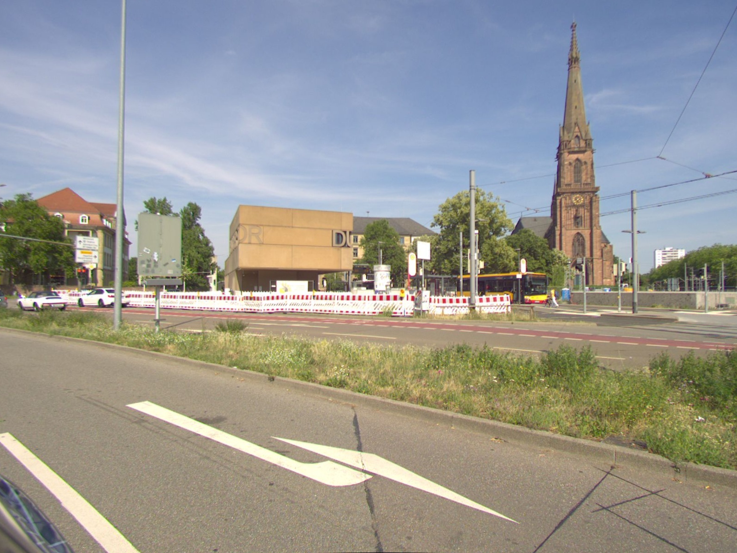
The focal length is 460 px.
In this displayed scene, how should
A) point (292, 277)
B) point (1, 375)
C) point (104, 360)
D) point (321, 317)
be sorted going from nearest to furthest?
point (1, 375) < point (104, 360) < point (321, 317) < point (292, 277)

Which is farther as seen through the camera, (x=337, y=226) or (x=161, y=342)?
(x=337, y=226)

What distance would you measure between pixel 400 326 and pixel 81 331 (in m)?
10.7

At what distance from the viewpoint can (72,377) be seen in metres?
7.67

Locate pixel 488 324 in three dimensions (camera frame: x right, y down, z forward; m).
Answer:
(4.83, 1.87, 18.47)

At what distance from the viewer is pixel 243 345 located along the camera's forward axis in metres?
10.5

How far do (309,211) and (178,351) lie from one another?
2839cm

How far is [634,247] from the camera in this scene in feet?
87.3

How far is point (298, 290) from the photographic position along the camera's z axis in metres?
37.4

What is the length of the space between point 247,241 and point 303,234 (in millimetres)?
4334

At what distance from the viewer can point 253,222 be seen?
117ft

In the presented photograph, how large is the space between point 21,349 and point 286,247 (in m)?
25.4

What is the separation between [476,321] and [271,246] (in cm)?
2124

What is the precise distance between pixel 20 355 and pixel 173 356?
4.24 meters

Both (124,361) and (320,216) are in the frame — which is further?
(320,216)

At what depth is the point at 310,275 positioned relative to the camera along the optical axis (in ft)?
135

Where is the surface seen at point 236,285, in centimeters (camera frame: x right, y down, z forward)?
(-1094, 67, 3850)

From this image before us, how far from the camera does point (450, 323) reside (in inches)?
748

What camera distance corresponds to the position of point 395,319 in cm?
2067

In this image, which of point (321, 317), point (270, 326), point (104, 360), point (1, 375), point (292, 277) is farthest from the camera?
point (292, 277)

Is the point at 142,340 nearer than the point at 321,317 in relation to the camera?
Yes

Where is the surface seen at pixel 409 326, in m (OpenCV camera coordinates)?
(1.57, 1.86, 17.61)

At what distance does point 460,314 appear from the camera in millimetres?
20868
